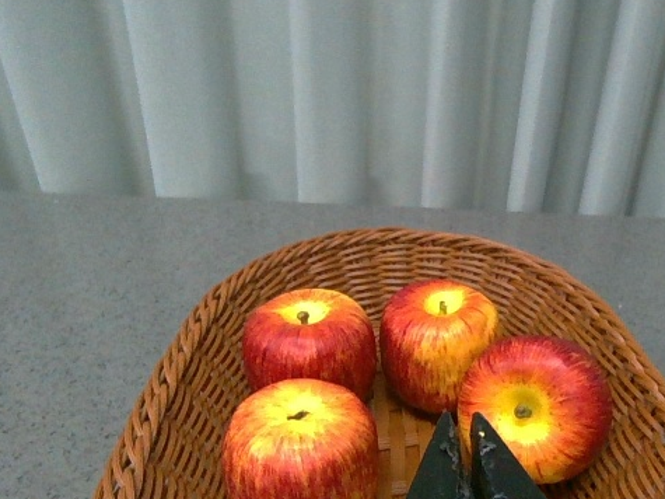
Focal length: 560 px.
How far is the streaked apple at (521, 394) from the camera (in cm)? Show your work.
Real size ≈ 6.7 cm
Edge pixels: (470, 367), (607, 439)
Size in pixels = √((607 − 470)² + (439 − 367)²) = 155 px
Distance = focal length × real size ÷ size in pixels = 560 × 6.7 ÷ 155 = 24.2 cm
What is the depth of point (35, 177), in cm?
67.1
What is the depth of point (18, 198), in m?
0.63
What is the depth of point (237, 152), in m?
0.65
